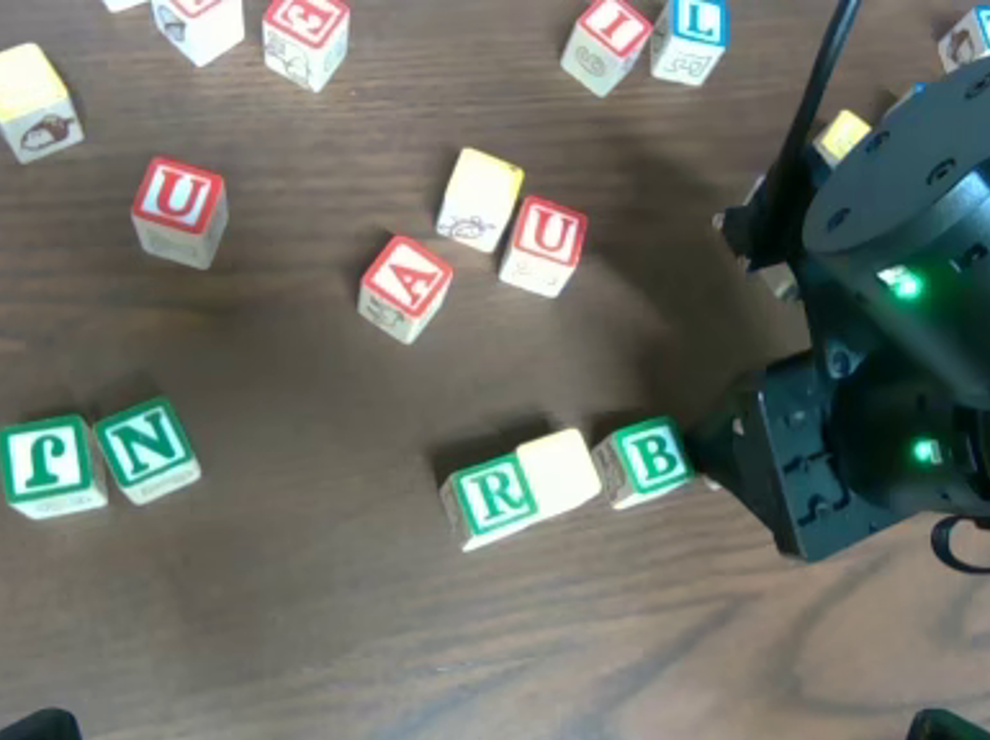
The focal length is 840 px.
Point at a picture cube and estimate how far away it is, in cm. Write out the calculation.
Pixel: (178, 214)
Edges: (165, 258), (195, 168)
Size in pixels = √((195 − 165)² + (258 − 168)²) = 95 px
Physical size ≈ 4.0 cm
Depth = focal length × physical size ÷ size in pixels = 840 × 4.0 ÷ 95 = 35.4 cm
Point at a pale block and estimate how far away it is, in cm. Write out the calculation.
Pixel: (487, 181)
Edges: (462, 243), (495, 160)
Size in pixels = √((495 − 462)² + (243 − 160)²) = 89 px
Physical size ≈ 4.0 cm
Depth = focal length × physical size ÷ size in pixels = 840 × 4.0 ÷ 89 = 37.8 cm
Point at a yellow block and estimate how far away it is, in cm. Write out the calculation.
Pixel: (19, 80)
Edges: (2, 52), (32, 112)
Size in pixels = √((32 − 2)² + (112 − 52)²) = 67 px
Physical size ≈ 2.8 cm
Depth = focal length × physical size ÷ size in pixels = 840 × 2.8 ÷ 67 = 35.1 cm
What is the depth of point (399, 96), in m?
0.41
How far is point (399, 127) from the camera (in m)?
0.41
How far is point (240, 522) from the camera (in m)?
0.35
